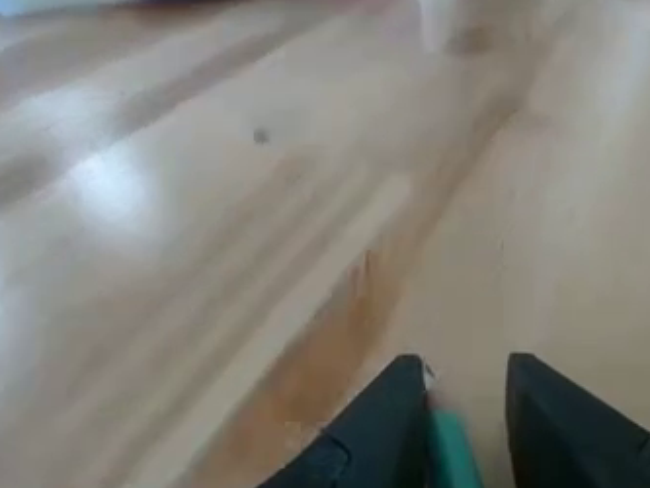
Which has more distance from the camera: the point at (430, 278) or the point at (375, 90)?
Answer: the point at (375, 90)
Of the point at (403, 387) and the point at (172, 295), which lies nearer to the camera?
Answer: the point at (403, 387)
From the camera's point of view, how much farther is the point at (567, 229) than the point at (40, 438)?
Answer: 1.2 in
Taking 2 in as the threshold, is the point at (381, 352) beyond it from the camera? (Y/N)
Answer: Y
